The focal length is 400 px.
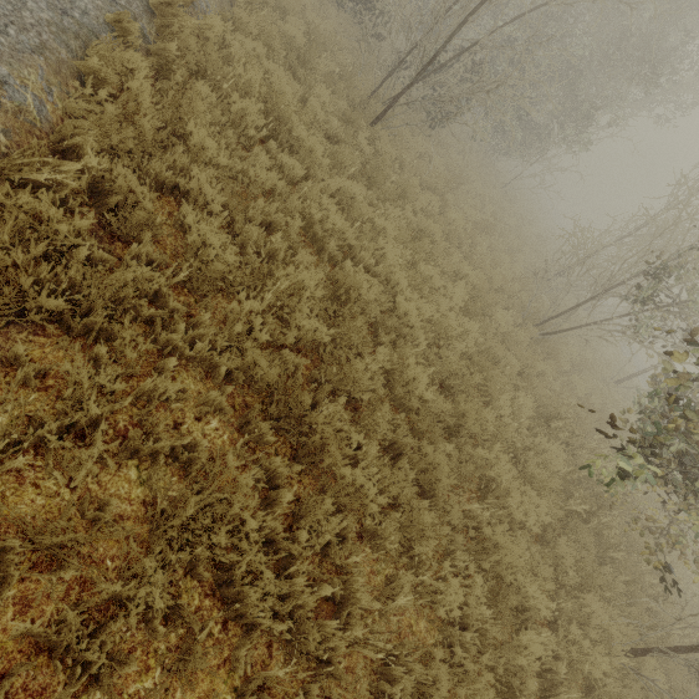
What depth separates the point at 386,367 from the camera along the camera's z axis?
18.1ft

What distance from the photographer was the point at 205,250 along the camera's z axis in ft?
12.5

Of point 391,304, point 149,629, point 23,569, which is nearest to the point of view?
point 23,569

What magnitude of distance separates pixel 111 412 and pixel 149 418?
0.32m

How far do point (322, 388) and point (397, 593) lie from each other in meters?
2.09

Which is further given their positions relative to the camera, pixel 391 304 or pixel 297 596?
pixel 391 304

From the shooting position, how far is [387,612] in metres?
3.82

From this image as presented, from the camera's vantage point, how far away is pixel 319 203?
6.39m

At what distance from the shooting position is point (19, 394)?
2652mm

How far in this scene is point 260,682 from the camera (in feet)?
8.93

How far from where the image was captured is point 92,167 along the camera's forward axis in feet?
11.5

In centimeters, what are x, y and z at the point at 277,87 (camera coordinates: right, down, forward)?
(-121, -444, 653)

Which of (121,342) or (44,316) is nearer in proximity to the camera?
(44,316)

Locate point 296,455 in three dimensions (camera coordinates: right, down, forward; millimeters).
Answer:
(-528, 1047, 4006)

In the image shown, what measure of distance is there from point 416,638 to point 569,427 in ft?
19.7

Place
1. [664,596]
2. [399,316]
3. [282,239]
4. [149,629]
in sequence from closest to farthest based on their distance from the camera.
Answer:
1. [149,629]
2. [282,239]
3. [399,316]
4. [664,596]

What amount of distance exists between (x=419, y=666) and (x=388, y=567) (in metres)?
0.89

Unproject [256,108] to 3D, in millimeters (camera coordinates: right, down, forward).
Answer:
(-1319, -3430, 5495)

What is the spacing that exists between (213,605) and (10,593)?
1.22 m

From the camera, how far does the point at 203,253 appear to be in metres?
3.84

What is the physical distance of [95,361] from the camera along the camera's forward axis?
3023 mm

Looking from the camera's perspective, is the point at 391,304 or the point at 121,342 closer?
the point at 121,342

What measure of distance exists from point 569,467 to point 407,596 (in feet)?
19.4
